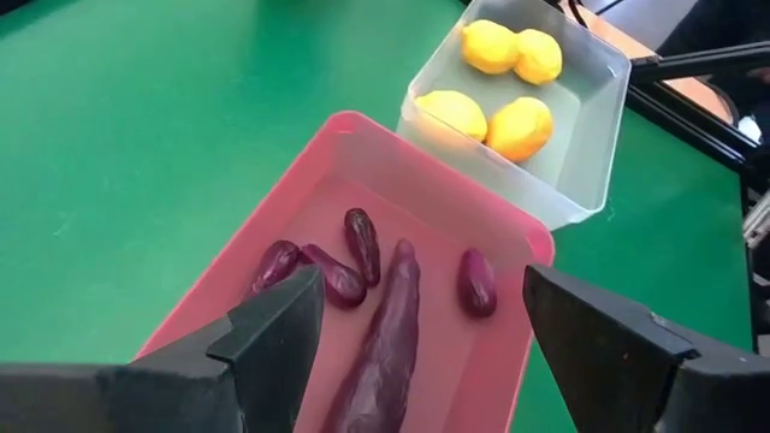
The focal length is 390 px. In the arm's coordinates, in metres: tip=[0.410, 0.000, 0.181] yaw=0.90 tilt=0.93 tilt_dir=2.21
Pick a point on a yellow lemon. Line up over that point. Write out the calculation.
Yellow lemon: at (522, 122)
Spot straight below the gripper: (314, 381)
Offset right in the picture: about 0.159 m
Offset up in the picture: about 0.222 m
Picture right, in the arm's axes = (cos(yaw), sin(yaw)) = (cos(0.90), sin(0.90)) = (0.622, 0.783)
Picture up, in the arm's axes = (-sin(yaw), cos(yaw)) = (-0.783, 0.622)
Move = offset right * picture right + offset up * picture up = 0.159 * (0.622, 0.783) + 0.222 * (-0.783, 0.622) = (-0.075, 0.263) m
Goal = tip + move = (0.410, 0.000) + (-0.075, 0.263) = (0.335, 0.263) m
Length of the move = sqrt((-0.075)^2 + 0.263^2) = 0.273 m
Already lined up (within 0.02 m)? 0.273 >= 0.02, so no
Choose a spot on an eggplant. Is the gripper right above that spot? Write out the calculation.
Eggplant: at (359, 227)
Spot straight below the gripper: (314, 381)
Offset right in the picture: about 0.019 m
Offset up in the picture: about 0.106 m
Picture right, in the arm's axes = (cos(yaw), sin(yaw)) = (cos(0.90), sin(0.90)) = (0.622, 0.783)
Picture up, in the arm's axes = (-sin(yaw), cos(yaw)) = (-0.783, 0.622)
Move = offset right * picture right + offset up * picture up = 0.019 * (0.622, 0.783) + 0.106 * (-0.783, 0.622) = (-0.071, 0.081) m
Goal = tip + move = (0.410, 0.000) + (-0.071, 0.081) = (0.339, 0.081) m
Length of the move = sqrt((-0.071)^2 + 0.081^2) = 0.108 m
Lined up (within 0.02 m)? 0.108 >= 0.02, so no
